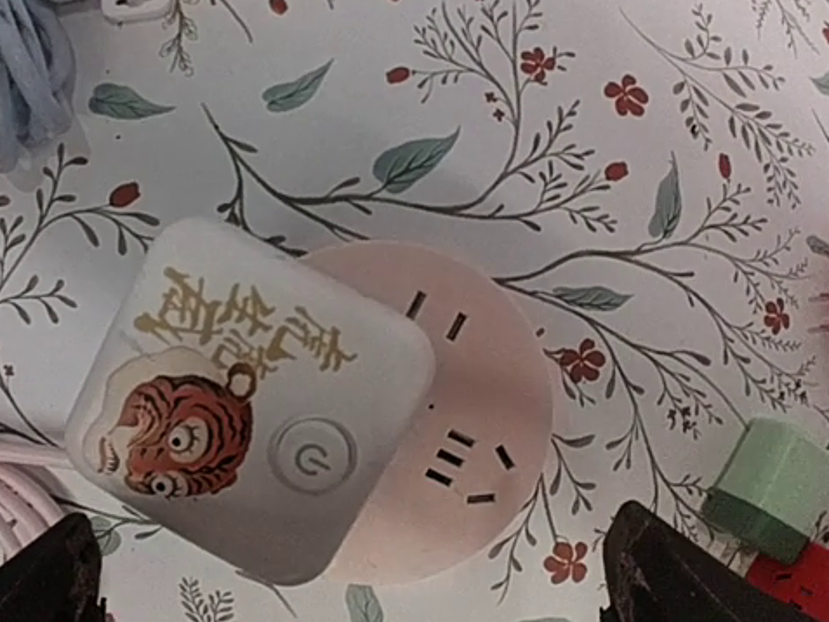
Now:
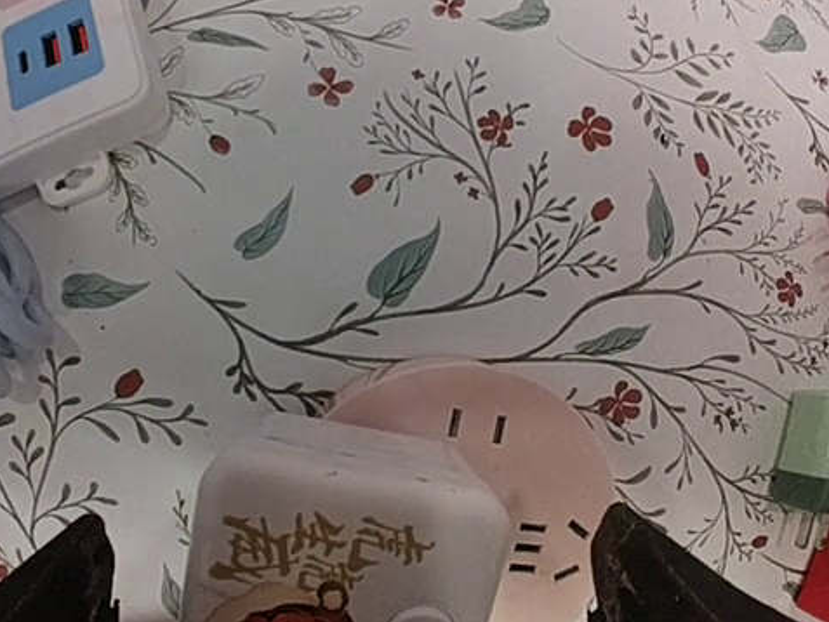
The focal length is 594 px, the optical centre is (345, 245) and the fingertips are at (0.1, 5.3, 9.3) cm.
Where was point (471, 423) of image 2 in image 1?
[432, 310]
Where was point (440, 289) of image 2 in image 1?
[441, 191]
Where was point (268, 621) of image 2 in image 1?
[172, 389]
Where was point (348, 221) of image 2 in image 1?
[374, 103]
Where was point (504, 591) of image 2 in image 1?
[419, 495]
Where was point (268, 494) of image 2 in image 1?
[215, 261]
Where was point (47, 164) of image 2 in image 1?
out of view
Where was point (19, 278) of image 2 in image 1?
[57, 71]
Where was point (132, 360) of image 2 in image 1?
[135, 174]
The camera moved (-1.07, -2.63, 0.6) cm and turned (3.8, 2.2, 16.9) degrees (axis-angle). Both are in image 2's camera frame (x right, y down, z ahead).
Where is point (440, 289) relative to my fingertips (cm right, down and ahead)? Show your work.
Same point in image 1: (441, 191)
Lens distortion: small
With the camera's turn undone = (441, 191) rotated by (-3.8, -2.2, -16.9) degrees = (404, 208)
Parallax in y = 208 - 289 = -81 px
Pixels from centre = 208 - 245 = -37 px
Depth = (focal length * move down - pixels from centre * move ahead) / parallax = (594 * (-2.63) - (-37) * 0.6) / (-81) = (-1562.22 - (-22.2)) / (-81) = -1540.02 / (-81) = 19.0 cm
Right of the camera = (x - centre x) * depth / focal length = (440 - 345) * 19.0 / 594 = 3.0 cm
Down from the camera = (y - centre y) * depth / focal length = (289 - 245) * 19.0 / 594 = 1.4 cm
From the fingertips = (right, down, depth) - fingertips = (3.0, 1.4, 19.0) - (0.1, 5.3, 9.3) = (2.9, -3.9, 9.7) cm
Would the fingertips close on that exact spot? no
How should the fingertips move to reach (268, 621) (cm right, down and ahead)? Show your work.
Same point in image 1: (172, 389)
Lens distortion: too large to triangulate
Depth by eye ≈ 8.9 cm
Right of the camera ≈ -1.3 cm
Down from the camera ≈ 6.6 cm
From the fingertips = (right, down, depth) - fingertips = (-1.3, 6.6, 8.9) - (0.1, 5.3, 9.3) = (-1.4, 1.3, -0.4) cm
Would the fingertips close on that exact spot? maybe
